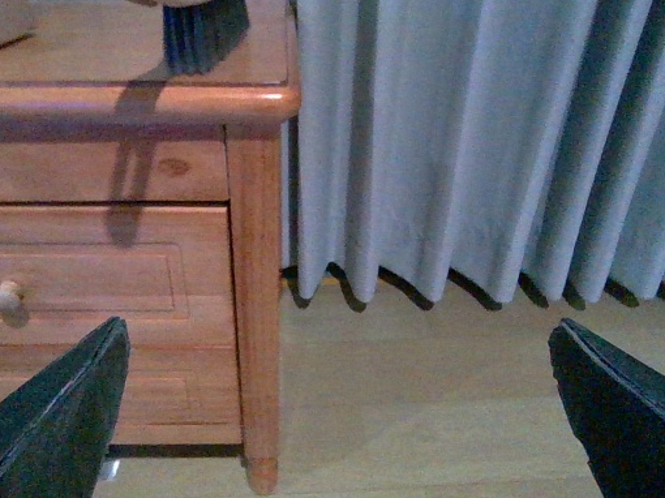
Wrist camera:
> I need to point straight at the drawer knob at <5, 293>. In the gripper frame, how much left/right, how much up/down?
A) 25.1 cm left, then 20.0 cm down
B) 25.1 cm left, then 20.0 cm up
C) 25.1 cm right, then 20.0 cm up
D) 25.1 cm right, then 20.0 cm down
A
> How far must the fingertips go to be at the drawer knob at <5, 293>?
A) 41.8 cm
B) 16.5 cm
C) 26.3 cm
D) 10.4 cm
A
